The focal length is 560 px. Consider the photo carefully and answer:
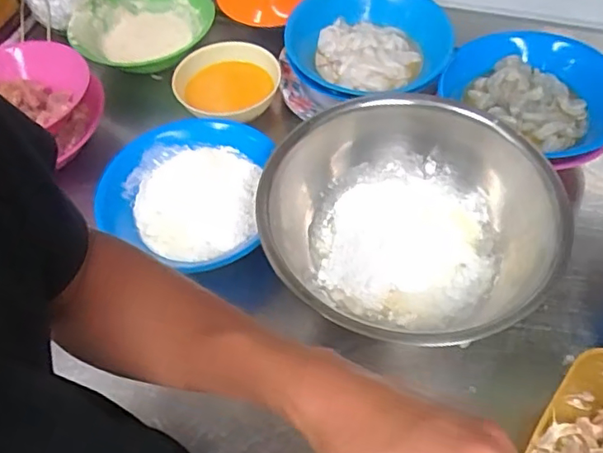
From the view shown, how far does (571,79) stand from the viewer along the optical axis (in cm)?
70.5

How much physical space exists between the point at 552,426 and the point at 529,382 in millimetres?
53

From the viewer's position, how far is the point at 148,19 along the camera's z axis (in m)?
0.860

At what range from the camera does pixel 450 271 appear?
0.598 meters

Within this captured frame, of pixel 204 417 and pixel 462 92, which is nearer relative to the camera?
pixel 204 417

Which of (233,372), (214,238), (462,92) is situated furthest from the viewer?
(462,92)

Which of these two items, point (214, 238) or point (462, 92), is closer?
point (214, 238)

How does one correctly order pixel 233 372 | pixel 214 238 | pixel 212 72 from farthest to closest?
pixel 212 72, pixel 214 238, pixel 233 372

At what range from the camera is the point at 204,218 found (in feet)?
2.114

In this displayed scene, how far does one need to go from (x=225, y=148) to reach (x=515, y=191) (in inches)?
13.32

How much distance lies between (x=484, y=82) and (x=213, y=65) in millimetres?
371

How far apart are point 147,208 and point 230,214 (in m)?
0.101

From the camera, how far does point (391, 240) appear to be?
62.6cm

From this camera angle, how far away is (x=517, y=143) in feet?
1.906

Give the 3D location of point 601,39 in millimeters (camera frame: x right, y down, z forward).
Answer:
(442, -276, 805)

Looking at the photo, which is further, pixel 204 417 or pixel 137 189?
pixel 137 189

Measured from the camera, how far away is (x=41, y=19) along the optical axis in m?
0.811

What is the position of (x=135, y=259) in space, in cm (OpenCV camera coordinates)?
(-12.0, 2.3, 40.7)

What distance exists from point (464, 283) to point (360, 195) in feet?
0.511

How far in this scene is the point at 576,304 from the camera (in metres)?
0.595

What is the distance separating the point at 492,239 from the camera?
0.607 m

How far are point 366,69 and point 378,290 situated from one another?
11.01 inches

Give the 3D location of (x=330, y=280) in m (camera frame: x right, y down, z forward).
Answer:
(0.031, 0.057, 0.598)
